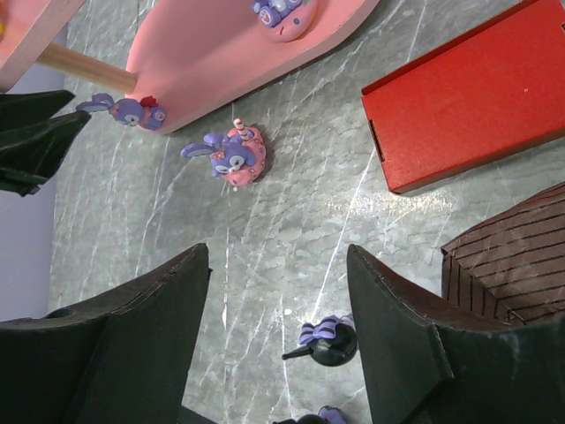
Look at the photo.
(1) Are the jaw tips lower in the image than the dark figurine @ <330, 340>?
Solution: no
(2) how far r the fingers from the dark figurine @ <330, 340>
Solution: about 12.0 centimeters
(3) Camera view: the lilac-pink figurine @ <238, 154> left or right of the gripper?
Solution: left
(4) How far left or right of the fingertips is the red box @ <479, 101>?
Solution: right 12.6 centimeters
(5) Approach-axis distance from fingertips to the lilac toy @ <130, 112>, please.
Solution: about 25.1 centimeters
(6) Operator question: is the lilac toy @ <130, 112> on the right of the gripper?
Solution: no
